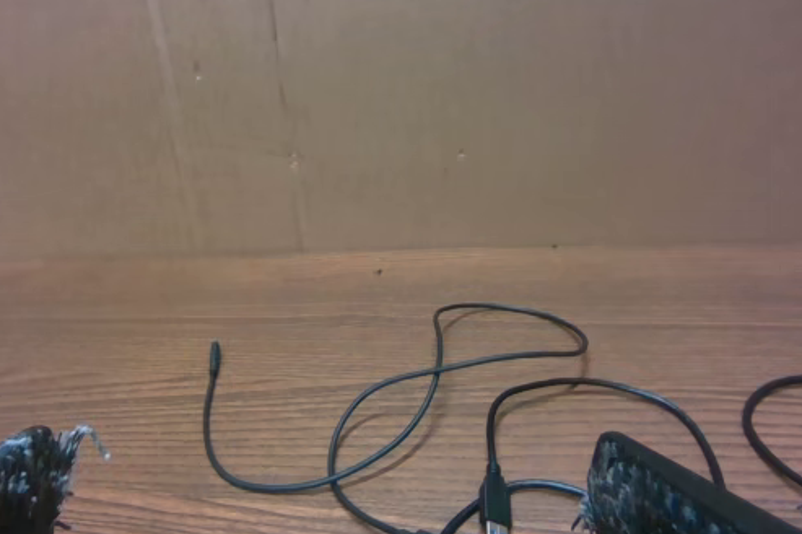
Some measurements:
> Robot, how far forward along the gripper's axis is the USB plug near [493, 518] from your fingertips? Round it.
5 inches
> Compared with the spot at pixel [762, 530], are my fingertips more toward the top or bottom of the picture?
Top
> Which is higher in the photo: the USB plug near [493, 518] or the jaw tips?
The jaw tips
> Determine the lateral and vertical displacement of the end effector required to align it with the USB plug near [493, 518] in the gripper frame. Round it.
Right 3 inches and down 7 inches
